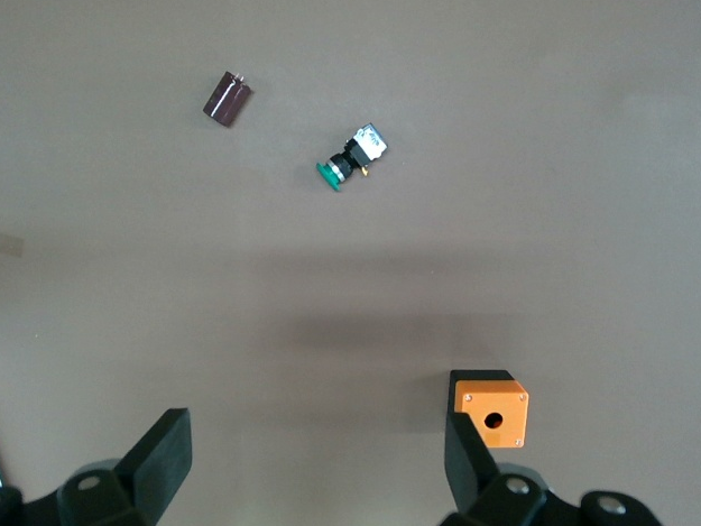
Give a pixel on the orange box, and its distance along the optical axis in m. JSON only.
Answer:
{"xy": [492, 408], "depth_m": 0.504}

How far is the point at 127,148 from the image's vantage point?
499mm

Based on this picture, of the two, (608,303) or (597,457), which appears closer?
(608,303)

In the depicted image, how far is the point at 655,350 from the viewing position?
0.558 metres

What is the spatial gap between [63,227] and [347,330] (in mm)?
364

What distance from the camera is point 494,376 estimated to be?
547 millimetres

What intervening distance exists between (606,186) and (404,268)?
260 mm

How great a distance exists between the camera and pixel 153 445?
0.406ft

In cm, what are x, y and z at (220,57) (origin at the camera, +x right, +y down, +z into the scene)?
(-14.5, -22.9, 48.1)

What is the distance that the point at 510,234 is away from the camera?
20.69 inches

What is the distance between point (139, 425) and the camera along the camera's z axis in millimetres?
567

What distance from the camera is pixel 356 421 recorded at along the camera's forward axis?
22.48 inches

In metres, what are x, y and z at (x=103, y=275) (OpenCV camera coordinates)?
(-0.302, 0.015, 0.528)

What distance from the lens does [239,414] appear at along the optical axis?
0.566 meters

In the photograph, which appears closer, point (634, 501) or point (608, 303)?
point (634, 501)

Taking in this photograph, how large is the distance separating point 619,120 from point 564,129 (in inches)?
2.56

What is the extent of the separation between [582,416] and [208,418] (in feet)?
1.630

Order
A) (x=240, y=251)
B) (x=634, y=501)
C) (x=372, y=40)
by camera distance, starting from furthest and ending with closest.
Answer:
(x=240, y=251) > (x=372, y=40) > (x=634, y=501)
